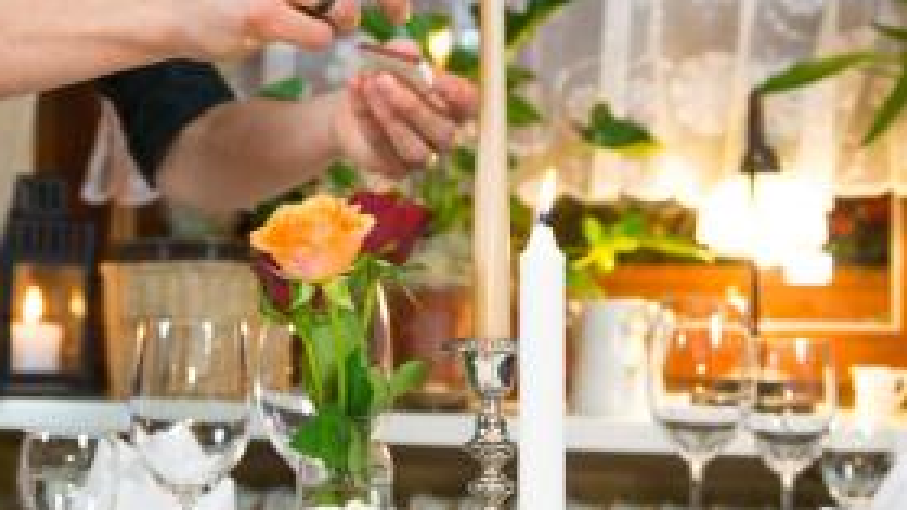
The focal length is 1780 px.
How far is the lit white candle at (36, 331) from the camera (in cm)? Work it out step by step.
Opposite edges: (35, 284), (30, 375)
Physical size ≈ 12.5 cm
Apparent size = √((35 - 30)² + (375 - 284)²) = 91 px
Distance = focal length × physical size / apparent size = 1780 × 12.5 / 91 = 244.5 cm
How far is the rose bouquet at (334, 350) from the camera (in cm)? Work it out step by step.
Opposite edges: (338, 193), (338, 499)
Physical size ≈ 16.1 cm
Apparent size = 499 - 193 = 306 px
Distance = focal length × physical size / apparent size = 1780 × 16.1 / 306 = 93.7 cm
